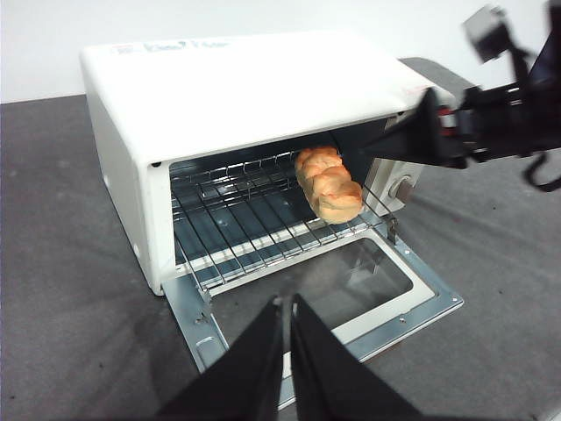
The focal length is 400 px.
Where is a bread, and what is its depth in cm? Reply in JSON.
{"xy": [334, 196], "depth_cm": 43.8}
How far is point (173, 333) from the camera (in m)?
0.41
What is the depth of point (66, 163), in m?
0.57
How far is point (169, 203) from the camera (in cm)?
33.4
